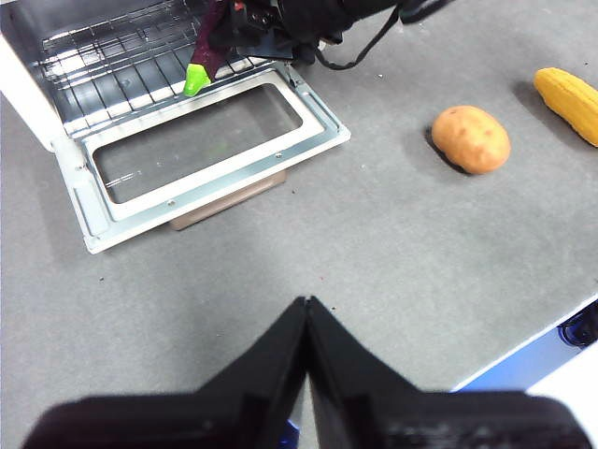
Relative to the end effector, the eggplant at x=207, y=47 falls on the left.
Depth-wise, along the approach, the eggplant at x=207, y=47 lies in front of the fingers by 39.4 cm.
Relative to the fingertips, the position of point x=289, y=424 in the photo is lower.
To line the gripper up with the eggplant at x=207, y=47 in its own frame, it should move 10.7 cm to the left and 9.0 cm up.
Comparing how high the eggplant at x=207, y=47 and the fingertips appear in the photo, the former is higher.
